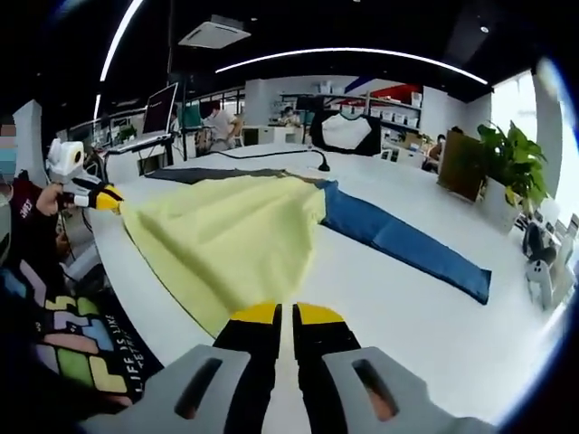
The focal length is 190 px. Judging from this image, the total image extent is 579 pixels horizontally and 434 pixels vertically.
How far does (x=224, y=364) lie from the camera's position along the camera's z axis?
47mm

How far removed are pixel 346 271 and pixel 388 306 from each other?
0.065 meters

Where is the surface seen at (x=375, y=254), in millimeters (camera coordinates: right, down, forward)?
(119, 51, 234)

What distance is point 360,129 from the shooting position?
1.049 m

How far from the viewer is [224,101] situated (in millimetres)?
6096

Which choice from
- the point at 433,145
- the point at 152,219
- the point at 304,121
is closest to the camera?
the point at 152,219

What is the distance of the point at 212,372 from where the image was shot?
4.6 centimetres

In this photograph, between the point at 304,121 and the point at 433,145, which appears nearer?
the point at 433,145

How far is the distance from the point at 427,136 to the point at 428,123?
1999 mm

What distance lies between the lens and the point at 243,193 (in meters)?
0.358

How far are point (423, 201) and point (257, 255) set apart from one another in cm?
46.7

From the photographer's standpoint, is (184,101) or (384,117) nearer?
(184,101)

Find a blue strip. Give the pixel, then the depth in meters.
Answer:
[407, 249], 0.238 meters

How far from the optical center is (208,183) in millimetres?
423

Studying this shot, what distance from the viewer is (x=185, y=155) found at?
177.1 centimetres

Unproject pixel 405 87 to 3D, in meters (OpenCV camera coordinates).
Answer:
(3.074, -3.363, 3.390)

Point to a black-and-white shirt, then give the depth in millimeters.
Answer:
(348,131), 1084 millimeters

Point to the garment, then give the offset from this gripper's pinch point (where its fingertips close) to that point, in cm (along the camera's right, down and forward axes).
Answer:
(226, 236), offset (-9.3, -2.8, 11.8)

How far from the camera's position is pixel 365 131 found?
1.034m

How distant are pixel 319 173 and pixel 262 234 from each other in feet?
1.199
